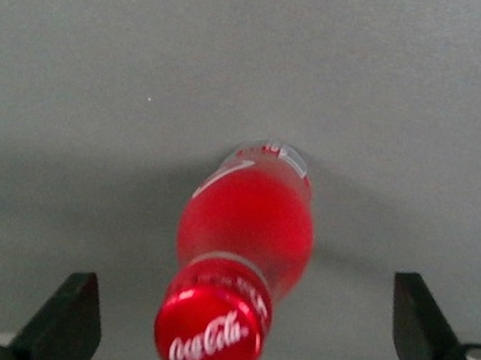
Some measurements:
- the small red coke bottle alignment move from the tool axis: 0.001 m right / 0.014 m up
